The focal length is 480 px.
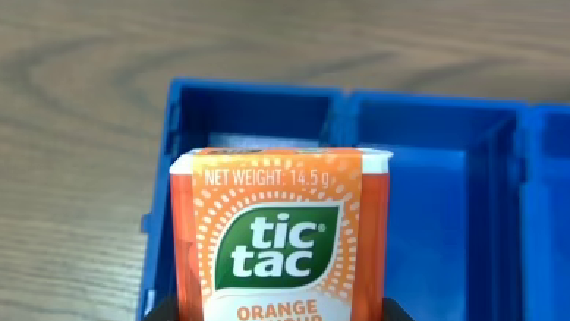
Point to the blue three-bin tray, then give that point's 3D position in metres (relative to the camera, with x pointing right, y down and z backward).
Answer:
(500, 222), at (0.122, 0.035, -0.273)

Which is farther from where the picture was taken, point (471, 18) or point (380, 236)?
point (471, 18)

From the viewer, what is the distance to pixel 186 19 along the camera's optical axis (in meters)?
0.369

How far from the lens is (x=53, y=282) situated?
0.322m

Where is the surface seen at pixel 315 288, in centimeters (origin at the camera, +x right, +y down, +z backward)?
(0.5, 1.9, -7.2)

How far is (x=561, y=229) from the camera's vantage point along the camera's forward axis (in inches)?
12.65

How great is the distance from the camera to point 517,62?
355 mm

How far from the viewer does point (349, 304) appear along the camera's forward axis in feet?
0.240

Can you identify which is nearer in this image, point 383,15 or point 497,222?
point 497,222

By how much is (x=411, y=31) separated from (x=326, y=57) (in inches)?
2.70

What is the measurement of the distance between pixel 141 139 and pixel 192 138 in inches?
2.80

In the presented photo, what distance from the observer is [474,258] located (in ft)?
1.006

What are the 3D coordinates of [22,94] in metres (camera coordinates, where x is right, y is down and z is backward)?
(-0.201, -0.051, -0.356)

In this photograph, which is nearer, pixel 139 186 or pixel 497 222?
pixel 497 222

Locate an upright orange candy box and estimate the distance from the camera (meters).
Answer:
(282, 274), 0.071 meters

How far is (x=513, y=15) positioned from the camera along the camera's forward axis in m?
0.364

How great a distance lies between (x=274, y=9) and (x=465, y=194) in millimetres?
197

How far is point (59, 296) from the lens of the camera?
31.9 centimetres

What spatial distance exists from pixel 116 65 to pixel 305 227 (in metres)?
0.330
